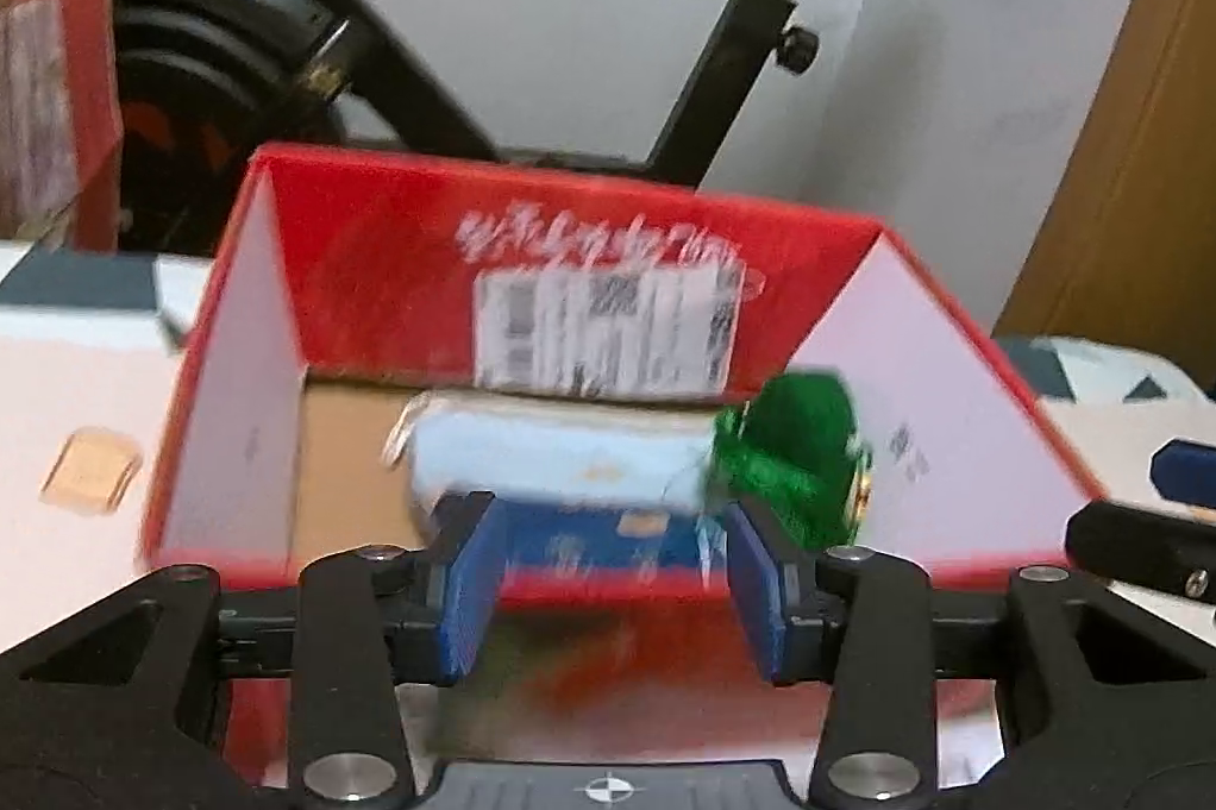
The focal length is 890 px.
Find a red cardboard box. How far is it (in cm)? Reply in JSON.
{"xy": [387, 271], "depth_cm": 39.5}
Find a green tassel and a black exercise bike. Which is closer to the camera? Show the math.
Green tassel: at (790, 449), depth ≈ 37.5 cm
Black exercise bike: at (242, 36), depth ≈ 81.2 cm
Depths: 37.5 < 81.2
Closer to the camera: green tassel
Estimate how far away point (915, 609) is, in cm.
8.9
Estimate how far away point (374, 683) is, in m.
0.07
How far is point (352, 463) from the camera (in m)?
0.39
